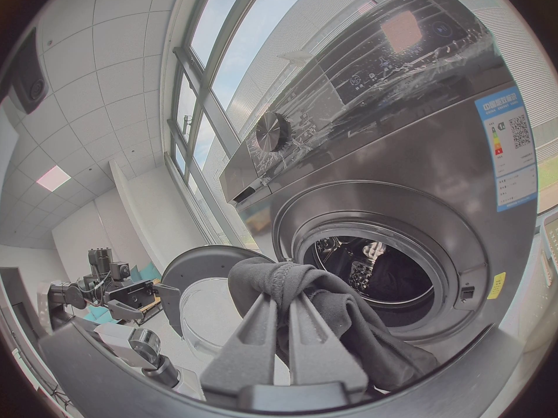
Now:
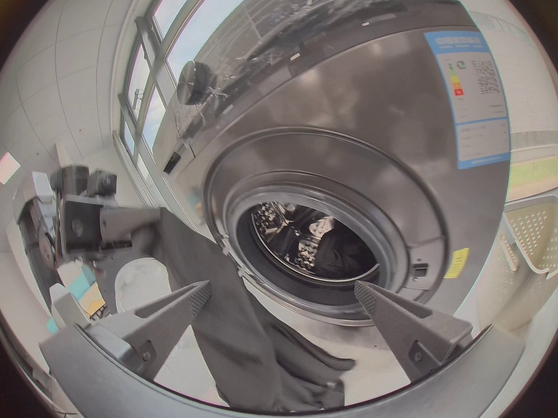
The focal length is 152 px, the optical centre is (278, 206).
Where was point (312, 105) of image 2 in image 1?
[387, 163]
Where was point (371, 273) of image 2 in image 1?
[425, 296]
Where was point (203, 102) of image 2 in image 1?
[287, 151]
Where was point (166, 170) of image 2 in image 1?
[236, 199]
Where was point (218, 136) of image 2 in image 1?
[298, 180]
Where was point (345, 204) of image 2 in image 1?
[408, 239]
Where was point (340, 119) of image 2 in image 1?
[409, 175]
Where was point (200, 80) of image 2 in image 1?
[282, 132]
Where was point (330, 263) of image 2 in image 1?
[385, 286]
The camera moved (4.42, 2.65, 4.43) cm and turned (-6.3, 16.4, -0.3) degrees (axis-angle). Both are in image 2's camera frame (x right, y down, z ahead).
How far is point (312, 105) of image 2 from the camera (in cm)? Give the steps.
Same point in image 1: (387, 163)
Lens distortion: too large to triangulate
Depth by eye ~ 11.5 cm
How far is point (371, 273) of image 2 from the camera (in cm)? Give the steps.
Same point in image 1: (425, 296)
Lens distortion: too large to triangulate
Depth by eye ~ 27.3 cm
